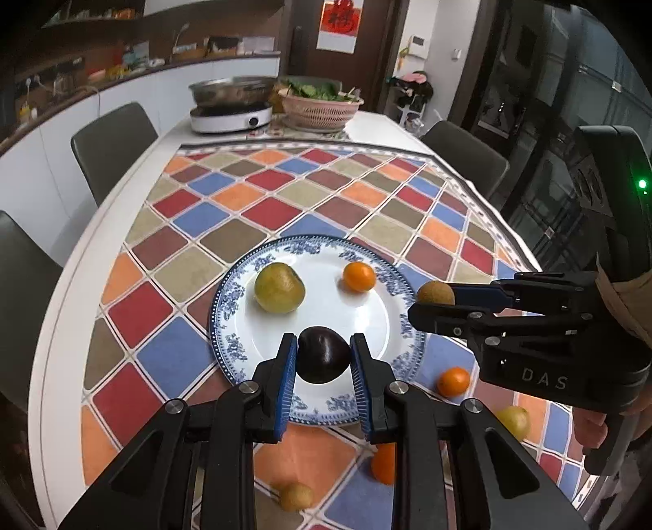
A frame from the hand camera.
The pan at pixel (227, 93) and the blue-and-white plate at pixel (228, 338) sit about 606 mm from each other.
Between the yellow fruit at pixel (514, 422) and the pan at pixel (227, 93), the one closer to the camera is the yellow fruit.
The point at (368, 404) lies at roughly 73 mm from the camera.
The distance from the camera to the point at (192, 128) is 556 mm.
